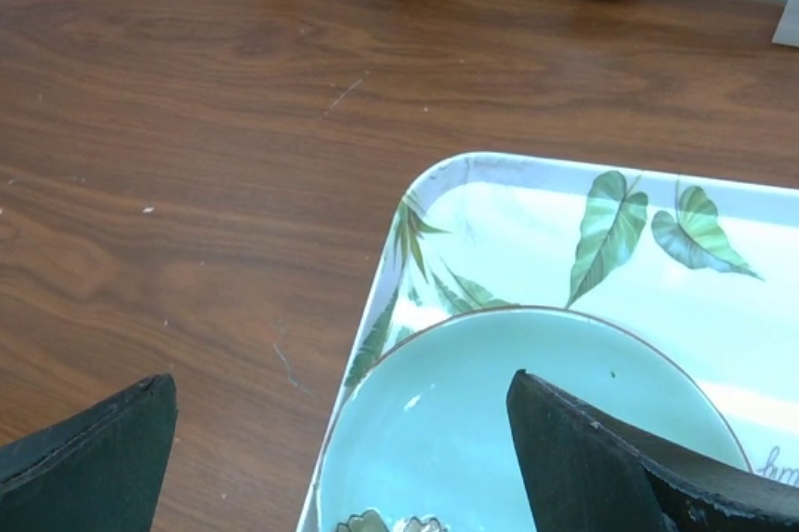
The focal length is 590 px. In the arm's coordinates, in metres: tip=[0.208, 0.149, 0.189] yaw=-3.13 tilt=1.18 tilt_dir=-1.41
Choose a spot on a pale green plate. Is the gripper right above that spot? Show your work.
Pale green plate: pixel (420, 446)
Where the gripper would land: (455, 433)
Error right in the image ≈ -0.018 m
Error up in the image ≈ -0.007 m
Image right, in the arm's axes = (cos(yaw), sin(yaw)) = (cos(-3.13), sin(-3.13)) = (-1.000, -0.012)
Image up, in the arm's axes = (-sin(yaw), cos(yaw)) = (0.012, -1.000)
Move = error right × image right + error up × image up = -0.018 × (-1.000, -0.012) + (-0.007) × (0.012, -1.000) = (0.018, 0.007) m
Goal = tip + move = (0.208, 0.149) + (0.018, 0.007) = (0.226, 0.156) m
Distance to move = √(0.018² + 0.007²) = 0.019 m
Lined up (within 0.02 m)? 0.019 < 0.02, so yes
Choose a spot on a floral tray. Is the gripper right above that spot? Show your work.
Floral tray: pixel (684, 261)
Where the gripper would land: (455, 433)
Error right in the image ≈ 0.117 m
Error up in the image ≈ 0.081 m
Image right, in the arm's axes = (cos(yaw), sin(yaw)) = (cos(-3.13), sin(-3.13)) = (-1.000, -0.012)
Image up, in the arm's axes = (-sin(yaw), cos(yaw)) = (0.012, -1.000)
Move = error right × image right + error up × image up = 0.117 × (-1.000, -0.012) + 0.081 × (0.012, -1.000) = (-0.116, -0.082) m
Goal = tip + move = (0.208, 0.149) + (-0.116, -0.082) = (0.092, 0.067) m
Distance to move = √((-0.116)² + (-0.082)²) = 0.142 m
Lined up (within 0.02 m)? 0.142 ≥ 0.02, so no
